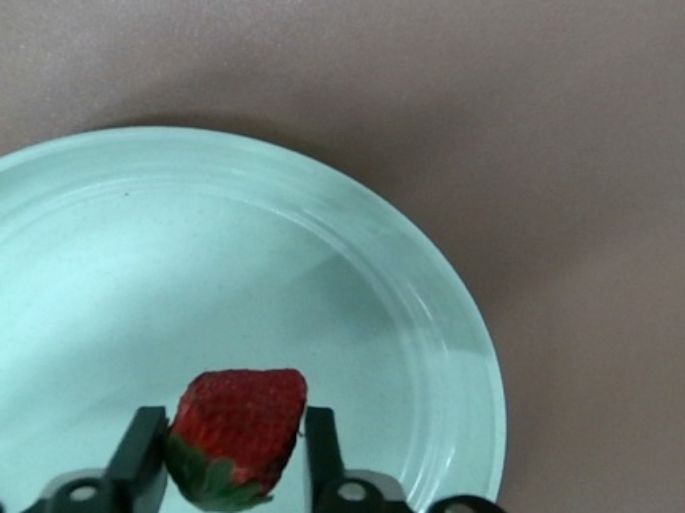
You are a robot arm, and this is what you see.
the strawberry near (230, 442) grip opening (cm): 2.8
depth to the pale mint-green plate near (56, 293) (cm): 18.4
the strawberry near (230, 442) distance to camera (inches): 5.5
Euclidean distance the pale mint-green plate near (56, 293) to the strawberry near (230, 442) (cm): 7.6
